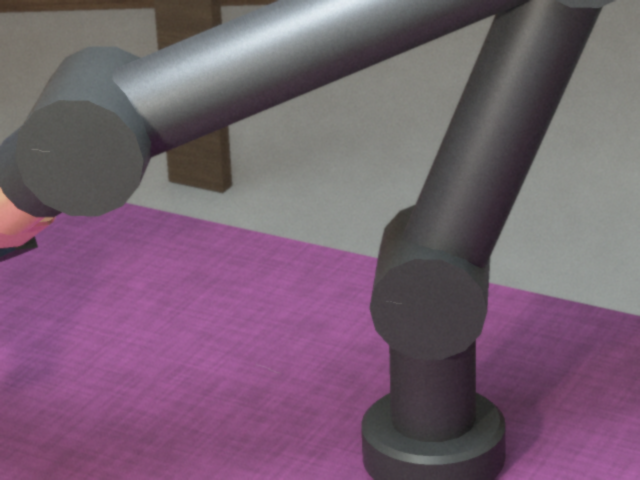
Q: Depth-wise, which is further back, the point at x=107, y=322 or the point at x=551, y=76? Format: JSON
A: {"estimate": "point at x=107, y=322"}
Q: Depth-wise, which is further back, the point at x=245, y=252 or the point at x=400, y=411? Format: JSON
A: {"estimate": "point at x=245, y=252"}
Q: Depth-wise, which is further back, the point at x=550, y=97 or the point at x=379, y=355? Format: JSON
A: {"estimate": "point at x=379, y=355"}
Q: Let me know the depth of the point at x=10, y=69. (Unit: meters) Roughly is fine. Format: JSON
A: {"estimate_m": 4.2}
